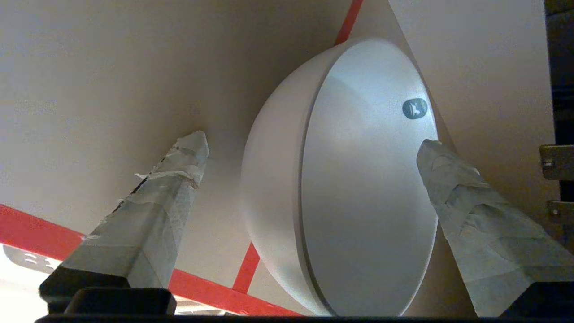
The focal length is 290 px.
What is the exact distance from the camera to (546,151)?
33.6 cm

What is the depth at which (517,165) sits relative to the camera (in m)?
0.37

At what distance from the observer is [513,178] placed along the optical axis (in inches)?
15.55

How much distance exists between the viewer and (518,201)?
42.8 cm

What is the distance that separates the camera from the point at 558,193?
38.2cm

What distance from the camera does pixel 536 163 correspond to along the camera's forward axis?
0.36 meters

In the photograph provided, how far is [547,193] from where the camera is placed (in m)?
0.39

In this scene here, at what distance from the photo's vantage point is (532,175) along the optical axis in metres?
0.38

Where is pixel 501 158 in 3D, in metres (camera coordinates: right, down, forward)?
(0.282, -0.008, 0.378)

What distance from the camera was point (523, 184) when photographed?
396mm
